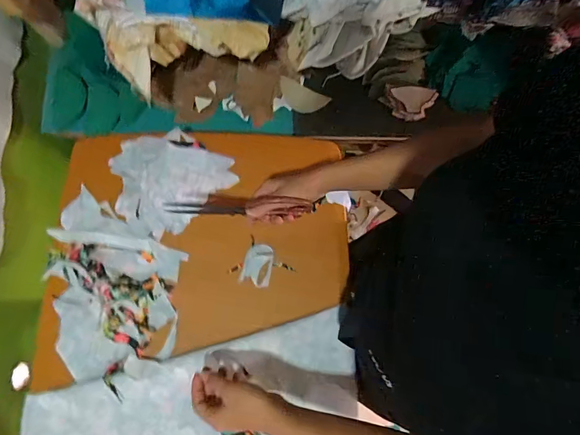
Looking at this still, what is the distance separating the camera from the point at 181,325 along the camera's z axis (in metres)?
0.579

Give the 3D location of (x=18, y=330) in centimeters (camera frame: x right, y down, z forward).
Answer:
(-58.8, 24.5, 80.6)

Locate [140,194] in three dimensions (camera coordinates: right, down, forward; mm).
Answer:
(-248, -38, 615)

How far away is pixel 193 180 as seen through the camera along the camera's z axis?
2.051 ft

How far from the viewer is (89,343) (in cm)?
57.3

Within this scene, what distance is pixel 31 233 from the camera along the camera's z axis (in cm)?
85.1

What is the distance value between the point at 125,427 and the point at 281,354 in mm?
252

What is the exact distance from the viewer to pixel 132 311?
583 mm

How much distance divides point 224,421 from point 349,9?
0.534m

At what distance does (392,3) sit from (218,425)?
0.561 metres

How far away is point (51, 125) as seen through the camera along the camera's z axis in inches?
29.53

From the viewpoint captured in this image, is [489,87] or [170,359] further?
[489,87]

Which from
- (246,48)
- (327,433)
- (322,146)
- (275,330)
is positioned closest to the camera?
(327,433)

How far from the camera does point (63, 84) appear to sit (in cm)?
75.6

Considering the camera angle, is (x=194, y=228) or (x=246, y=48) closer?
(x=246, y=48)

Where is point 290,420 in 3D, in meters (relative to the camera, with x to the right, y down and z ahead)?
(0.001, 0.225, 0.413)

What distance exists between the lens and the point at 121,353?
0.573 metres

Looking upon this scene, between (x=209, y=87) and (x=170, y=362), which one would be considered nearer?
(x=170, y=362)

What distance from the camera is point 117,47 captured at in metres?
0.524

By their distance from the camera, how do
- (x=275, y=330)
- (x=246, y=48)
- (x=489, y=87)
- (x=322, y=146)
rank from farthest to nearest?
(x=489, y=87) > (x=322, y=146) > (x=275, y=330) > (x=246, y=48)

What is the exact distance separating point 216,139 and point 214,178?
2.95 inches

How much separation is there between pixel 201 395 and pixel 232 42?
46.7 cm

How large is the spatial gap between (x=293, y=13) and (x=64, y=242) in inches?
19.76
